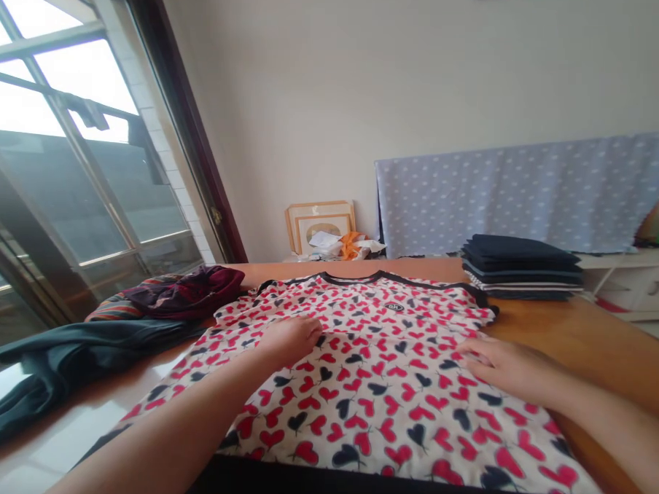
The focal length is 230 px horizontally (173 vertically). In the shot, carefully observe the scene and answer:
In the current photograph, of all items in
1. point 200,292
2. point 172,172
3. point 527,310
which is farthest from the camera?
point 172,172

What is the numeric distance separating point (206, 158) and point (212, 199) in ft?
0.953

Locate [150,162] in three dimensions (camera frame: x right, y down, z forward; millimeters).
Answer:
(-1688, -1061, 2189)

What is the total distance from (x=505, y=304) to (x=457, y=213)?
95.5 cm

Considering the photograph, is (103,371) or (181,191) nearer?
(103,371)

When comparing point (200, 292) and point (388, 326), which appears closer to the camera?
point (388, 326)

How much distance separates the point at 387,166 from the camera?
1.209 meters

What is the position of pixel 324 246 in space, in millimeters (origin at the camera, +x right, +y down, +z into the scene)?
(-39, -6, 1521)

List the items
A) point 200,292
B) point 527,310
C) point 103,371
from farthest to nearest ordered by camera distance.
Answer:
point 200,292, point 527,310, point 103,371

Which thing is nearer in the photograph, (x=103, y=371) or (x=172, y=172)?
(x=103, y=371)

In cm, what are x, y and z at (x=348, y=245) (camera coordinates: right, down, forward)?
(11.1, -1.5, 142.8)

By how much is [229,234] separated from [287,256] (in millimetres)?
461

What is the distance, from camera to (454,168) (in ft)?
3.934

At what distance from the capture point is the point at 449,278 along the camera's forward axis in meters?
0.682

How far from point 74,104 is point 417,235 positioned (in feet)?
8.476

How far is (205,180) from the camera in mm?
1338

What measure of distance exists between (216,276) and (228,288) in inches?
2.49

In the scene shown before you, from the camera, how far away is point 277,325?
1.377 ft

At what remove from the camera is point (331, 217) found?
1578 millimetres

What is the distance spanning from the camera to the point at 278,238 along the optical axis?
5.667ft

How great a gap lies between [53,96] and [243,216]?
5.302 feet

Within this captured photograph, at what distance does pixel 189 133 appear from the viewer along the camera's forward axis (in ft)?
3.956

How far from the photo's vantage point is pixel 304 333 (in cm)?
39.0
